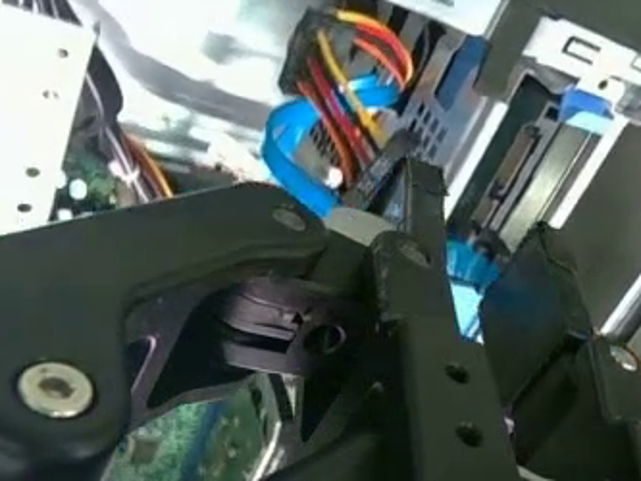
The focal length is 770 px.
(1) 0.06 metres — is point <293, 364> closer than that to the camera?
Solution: nope
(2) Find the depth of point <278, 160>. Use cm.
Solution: approx. 21.6 centimetres
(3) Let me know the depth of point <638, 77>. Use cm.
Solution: approx. 21.0 centimetres
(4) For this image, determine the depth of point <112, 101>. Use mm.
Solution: approx. 230 millimetres
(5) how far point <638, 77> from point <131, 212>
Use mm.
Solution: approx. 165 millimetres
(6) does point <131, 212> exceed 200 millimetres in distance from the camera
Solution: nope
